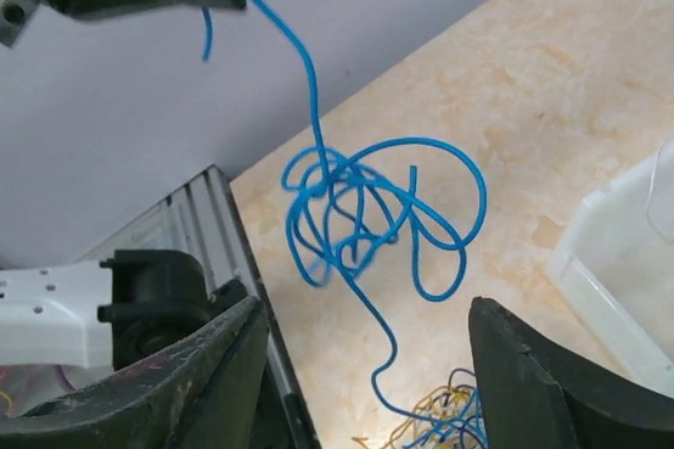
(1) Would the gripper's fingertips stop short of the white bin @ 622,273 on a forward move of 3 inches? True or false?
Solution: true
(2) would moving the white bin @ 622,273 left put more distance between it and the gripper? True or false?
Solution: false
